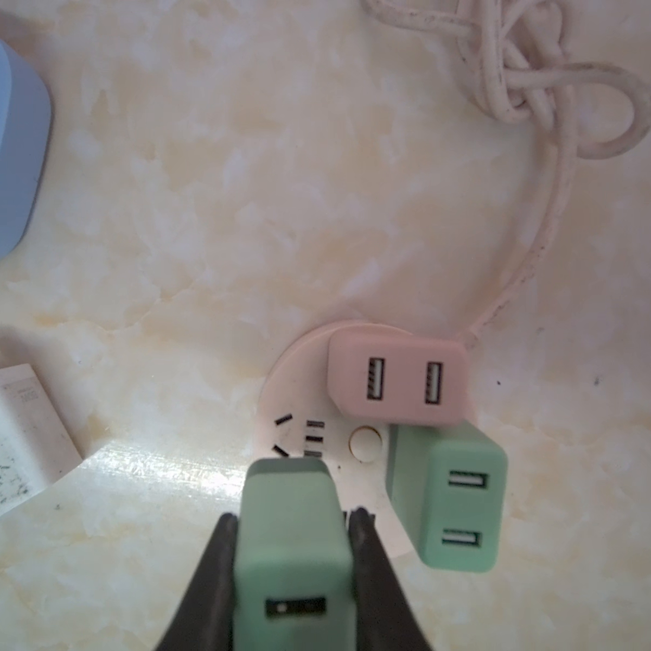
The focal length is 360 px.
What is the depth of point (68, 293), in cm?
18.9
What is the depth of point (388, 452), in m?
0.16
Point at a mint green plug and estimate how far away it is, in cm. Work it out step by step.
Location: (295, 573)
Opposite edges: (235, 554), (351, 554)
Apparent size = 351 - 235 = 116 px
True size: about 2.5 cm
Depth = focal length * true size / apparent size = 360 * 2.5 / 116 = 7.8 cm
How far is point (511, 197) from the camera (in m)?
0.18
